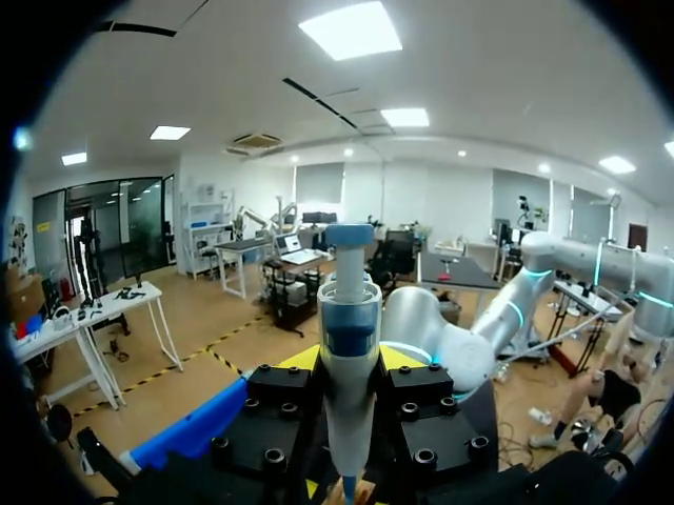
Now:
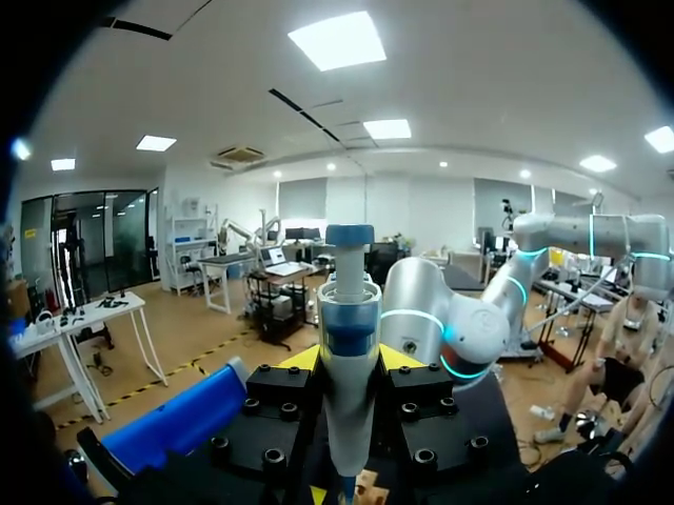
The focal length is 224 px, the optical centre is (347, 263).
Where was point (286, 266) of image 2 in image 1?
[302, 254]
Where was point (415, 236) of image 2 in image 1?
[431, 224]
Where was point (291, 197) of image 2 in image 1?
[308, 181]
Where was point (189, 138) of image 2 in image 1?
[202, 126]
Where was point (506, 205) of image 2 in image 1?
[522, 202]
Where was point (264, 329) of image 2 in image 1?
[279, 315]
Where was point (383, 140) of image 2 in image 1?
[401, 127]
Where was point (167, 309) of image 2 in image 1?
[183, 294]
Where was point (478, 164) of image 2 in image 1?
[497, 155]
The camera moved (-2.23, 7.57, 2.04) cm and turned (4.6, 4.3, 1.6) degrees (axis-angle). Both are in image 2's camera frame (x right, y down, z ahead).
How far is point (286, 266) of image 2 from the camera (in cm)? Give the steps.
Same point in image 1: (302, 254)
Lens distortion: small
Corrected for the turn = (302, 254) rotated by (-4.6, -4.3, -1.6) degrees = (284, 274)
Parallax in y = 274 - 266 = 8 px, too small to triangulate
Estimated depth ≈ 237.3 cm
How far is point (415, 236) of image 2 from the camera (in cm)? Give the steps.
Same point in image 1: (431, 224)
Lens distortion: small
Corrected for the turn = (431, 224) rotated by (-4.6, -4.3, -1.6) degrees = (411, 241)
Parallax in y = 241 - 236 = 5 px, too small to triangulate
Estimated depth ≈ 504.2 cm
